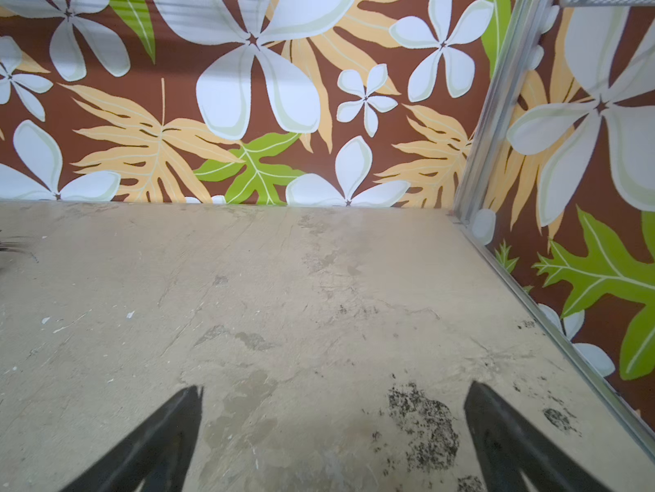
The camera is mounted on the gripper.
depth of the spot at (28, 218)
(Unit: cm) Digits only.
39.7
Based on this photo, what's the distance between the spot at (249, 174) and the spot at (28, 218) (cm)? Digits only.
31.3
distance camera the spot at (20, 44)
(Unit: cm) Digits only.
37.4
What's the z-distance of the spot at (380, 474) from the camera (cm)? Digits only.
17.7
